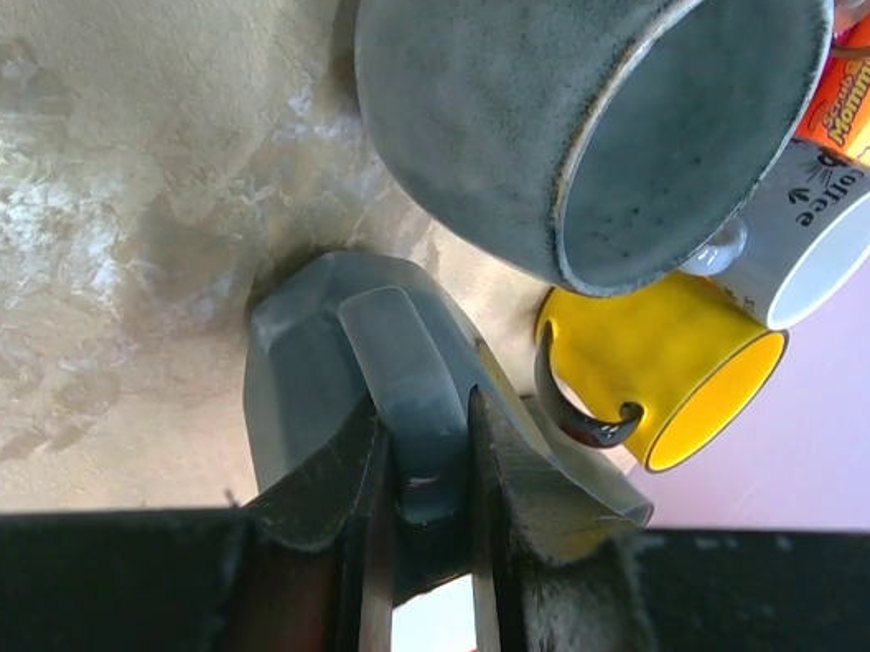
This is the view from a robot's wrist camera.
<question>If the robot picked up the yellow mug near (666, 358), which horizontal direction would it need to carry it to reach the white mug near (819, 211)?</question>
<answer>right</answer>
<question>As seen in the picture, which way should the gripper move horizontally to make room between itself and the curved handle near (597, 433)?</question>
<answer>left</answer>
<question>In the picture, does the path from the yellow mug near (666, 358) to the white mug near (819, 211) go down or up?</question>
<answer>up</answer>
